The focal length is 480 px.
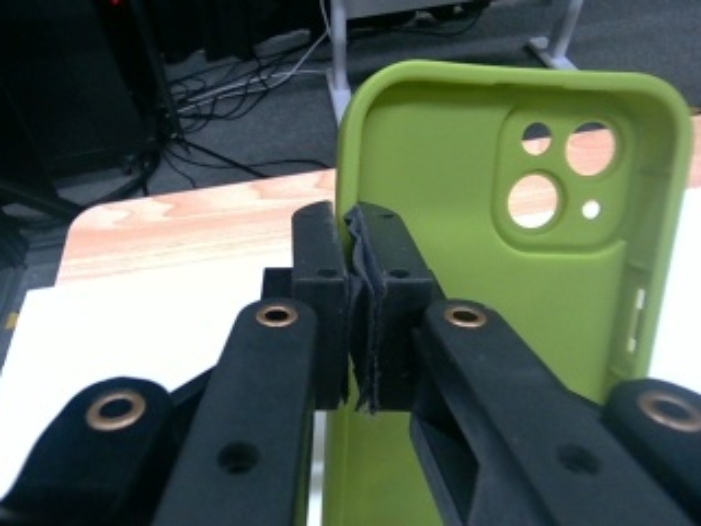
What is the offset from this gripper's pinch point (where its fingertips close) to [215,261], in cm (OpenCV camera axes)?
(-9.1, 0.4, 22.2)

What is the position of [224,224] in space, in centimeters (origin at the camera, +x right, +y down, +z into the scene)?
(-9.6, -2.9, 35.4)

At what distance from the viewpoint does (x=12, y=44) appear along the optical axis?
3.378 feet

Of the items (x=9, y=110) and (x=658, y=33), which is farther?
(x=658, y=33)

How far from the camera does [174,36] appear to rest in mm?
1770

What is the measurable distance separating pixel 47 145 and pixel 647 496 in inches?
59.01

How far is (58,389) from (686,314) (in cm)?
35.0

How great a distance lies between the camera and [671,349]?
262mm

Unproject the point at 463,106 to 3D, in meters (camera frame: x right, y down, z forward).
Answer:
(0.030, -0.043, 0.132)

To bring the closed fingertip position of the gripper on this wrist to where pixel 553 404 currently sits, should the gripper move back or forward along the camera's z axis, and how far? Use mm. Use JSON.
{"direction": "back", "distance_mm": 48}

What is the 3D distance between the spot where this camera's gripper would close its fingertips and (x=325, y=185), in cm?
28.0

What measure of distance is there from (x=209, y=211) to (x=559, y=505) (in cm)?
35.0

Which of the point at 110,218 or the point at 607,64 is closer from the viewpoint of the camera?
the point at 110,218

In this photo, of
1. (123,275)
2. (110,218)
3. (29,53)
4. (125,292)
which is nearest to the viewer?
(125,292)

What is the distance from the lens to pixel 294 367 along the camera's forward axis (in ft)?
0.21

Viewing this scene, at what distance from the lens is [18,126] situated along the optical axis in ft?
3.24

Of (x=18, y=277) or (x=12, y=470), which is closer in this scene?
(x=12, y=470)

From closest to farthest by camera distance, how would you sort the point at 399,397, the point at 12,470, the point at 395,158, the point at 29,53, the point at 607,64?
the point at 399,397 → the point at 395,158 → the point at 12,470 → the point at 29,53 → the point at 607,64

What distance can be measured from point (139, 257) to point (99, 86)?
1078 mm

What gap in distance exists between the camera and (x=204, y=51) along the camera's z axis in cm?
186.4

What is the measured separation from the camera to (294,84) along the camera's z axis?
174.4 cm

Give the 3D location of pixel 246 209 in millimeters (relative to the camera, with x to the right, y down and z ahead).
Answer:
(-81, -42, 365)

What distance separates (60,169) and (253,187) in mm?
1194

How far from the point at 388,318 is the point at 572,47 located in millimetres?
2062

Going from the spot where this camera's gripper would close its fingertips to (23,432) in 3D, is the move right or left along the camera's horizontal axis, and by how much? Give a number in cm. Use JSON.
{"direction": "left", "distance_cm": 16.6}

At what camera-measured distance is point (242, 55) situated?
188.3 centimetres

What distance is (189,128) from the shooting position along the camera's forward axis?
5.185 ft
